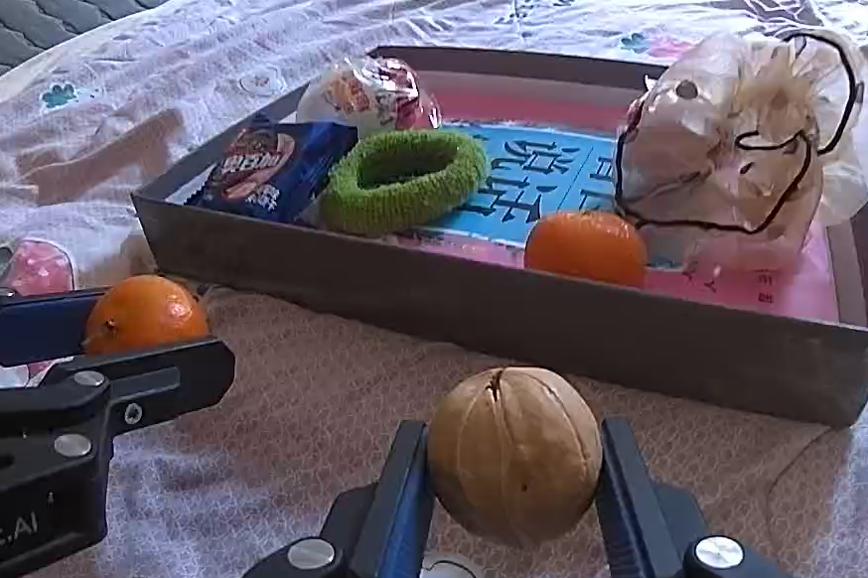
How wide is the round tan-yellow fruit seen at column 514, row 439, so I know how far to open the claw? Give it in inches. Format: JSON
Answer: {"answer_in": 1.2}
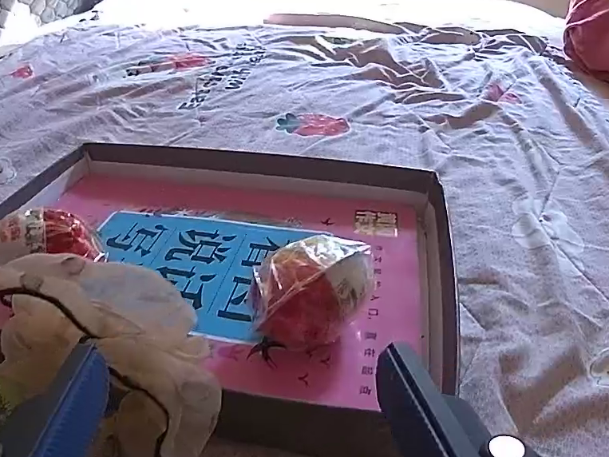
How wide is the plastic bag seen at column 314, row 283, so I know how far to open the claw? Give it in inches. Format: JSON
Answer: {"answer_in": 2.3}
